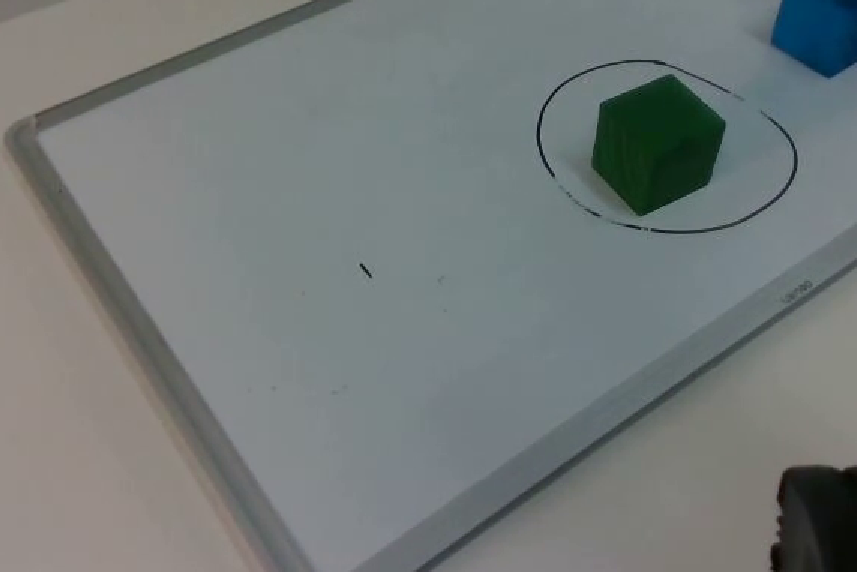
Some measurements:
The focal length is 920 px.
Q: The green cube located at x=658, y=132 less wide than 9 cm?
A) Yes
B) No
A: A) Yes
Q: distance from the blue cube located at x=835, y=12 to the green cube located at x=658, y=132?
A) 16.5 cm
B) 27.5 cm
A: A) 16.5 cm
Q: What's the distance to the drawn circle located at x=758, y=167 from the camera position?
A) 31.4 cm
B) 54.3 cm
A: B) 54.3 cm
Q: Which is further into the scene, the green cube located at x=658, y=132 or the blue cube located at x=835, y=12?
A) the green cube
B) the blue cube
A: B) the blue cube
